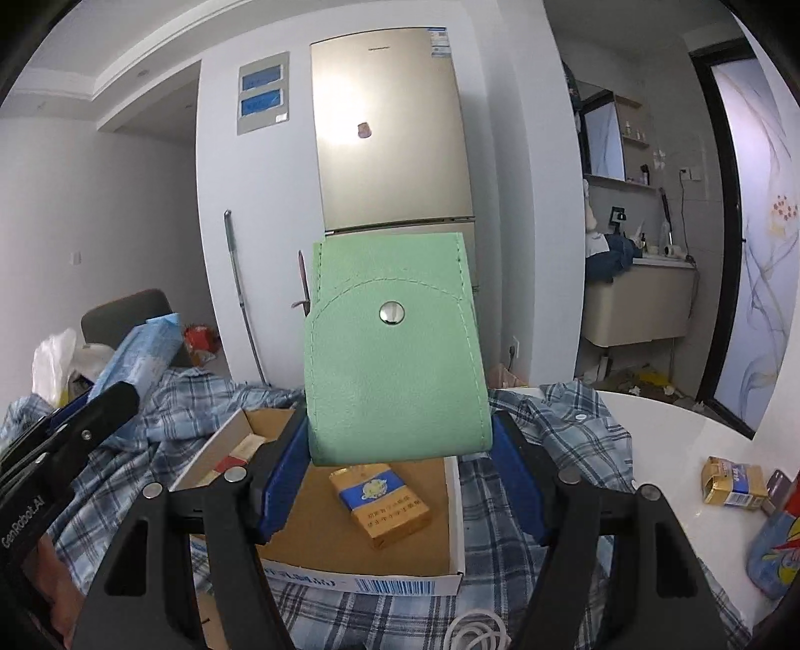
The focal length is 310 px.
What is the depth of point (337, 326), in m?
0.120
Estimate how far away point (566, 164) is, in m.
0.946
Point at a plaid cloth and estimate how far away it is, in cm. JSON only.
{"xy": [573, 425], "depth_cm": 25.4}
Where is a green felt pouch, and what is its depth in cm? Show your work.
Pixel: (390, 389)
Endpoints: (305, 353), (478, 340)
Size in pixels = sqrt((478 - 305)^2 + (353 - 340)^2) = 173 px
Real size: about 6.8 cm
Depth = focal length * real size / size in pixels = 310 * 6.8 / 173 = 12.2 cm
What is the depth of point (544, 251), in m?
1.078
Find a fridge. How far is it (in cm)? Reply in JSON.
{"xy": [387, 107], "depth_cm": 85.0}
